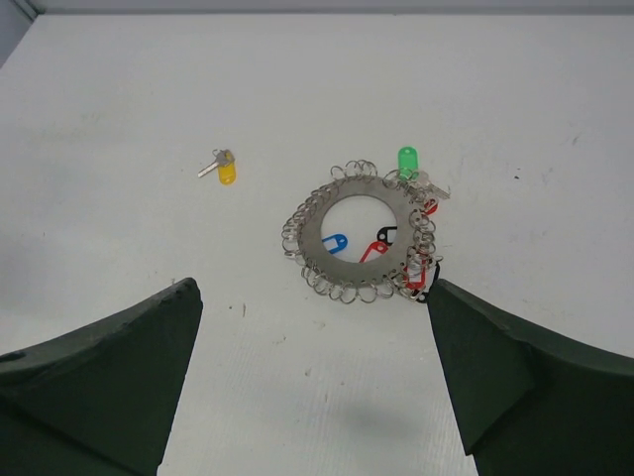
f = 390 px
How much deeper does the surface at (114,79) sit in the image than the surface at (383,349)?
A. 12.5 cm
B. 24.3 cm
B
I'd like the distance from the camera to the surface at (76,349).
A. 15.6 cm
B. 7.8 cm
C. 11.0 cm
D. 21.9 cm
B
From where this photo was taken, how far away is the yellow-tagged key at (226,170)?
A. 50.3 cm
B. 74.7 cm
A
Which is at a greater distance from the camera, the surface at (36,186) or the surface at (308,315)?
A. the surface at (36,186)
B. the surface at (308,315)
A
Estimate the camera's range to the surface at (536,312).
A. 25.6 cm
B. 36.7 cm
B
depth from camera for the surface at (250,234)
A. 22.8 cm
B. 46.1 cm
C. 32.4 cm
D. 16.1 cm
B
